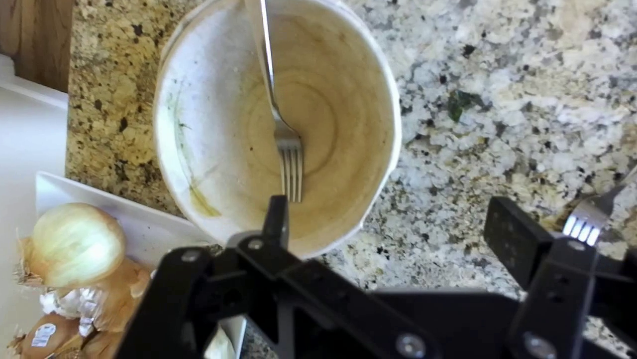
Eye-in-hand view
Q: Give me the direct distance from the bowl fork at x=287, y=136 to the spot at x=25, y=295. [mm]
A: 551
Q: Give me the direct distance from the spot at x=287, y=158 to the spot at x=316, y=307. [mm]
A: 255
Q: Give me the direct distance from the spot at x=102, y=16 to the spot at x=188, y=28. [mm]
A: 154
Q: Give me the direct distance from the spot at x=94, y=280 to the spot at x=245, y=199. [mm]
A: 188
